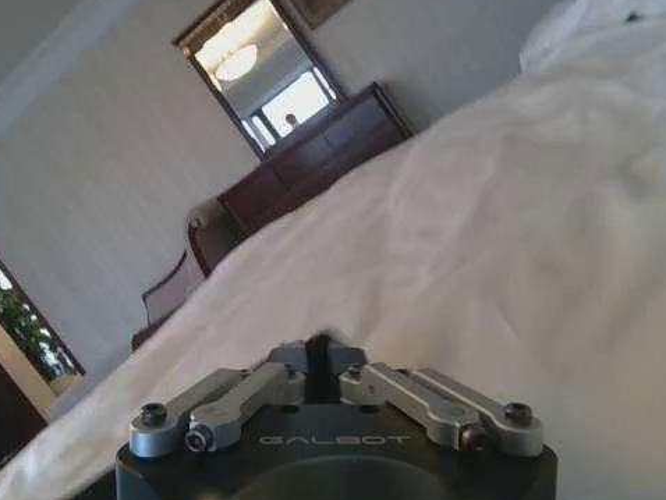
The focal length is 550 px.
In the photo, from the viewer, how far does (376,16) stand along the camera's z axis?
10.786ft

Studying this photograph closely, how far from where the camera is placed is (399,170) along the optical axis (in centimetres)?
91.9

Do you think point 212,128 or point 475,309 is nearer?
point 475,309

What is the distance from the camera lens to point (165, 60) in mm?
3566

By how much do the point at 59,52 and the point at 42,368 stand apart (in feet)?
10.24

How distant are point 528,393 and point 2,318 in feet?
19.16

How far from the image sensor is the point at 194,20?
345.9cm

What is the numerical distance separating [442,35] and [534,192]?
10.350 feet

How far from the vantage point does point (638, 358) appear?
0.599ft

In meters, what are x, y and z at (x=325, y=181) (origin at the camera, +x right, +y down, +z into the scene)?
(-0.048, -0.395, 3.152)

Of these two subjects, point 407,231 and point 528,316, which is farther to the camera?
point 407,231

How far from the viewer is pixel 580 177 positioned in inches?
14.88

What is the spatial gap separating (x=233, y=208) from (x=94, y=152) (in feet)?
4.41

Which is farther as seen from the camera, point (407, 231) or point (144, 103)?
point (144, 103)

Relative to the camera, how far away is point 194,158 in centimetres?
373.0

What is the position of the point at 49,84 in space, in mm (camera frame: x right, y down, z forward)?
(-2044, -1198, 3740)

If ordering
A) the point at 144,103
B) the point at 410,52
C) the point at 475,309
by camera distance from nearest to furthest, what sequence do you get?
the point at 475,309 < the point at 410,52 < the point at 144,103

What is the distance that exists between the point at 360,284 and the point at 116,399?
0.34m

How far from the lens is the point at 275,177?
319.2 centimetres

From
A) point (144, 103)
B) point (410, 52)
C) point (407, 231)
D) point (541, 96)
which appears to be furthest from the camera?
point (144, 103)

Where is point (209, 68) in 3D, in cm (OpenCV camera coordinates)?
(-81.2, -119.5, 350.8)

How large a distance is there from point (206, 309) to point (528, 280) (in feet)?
2.12

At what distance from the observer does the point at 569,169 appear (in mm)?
407
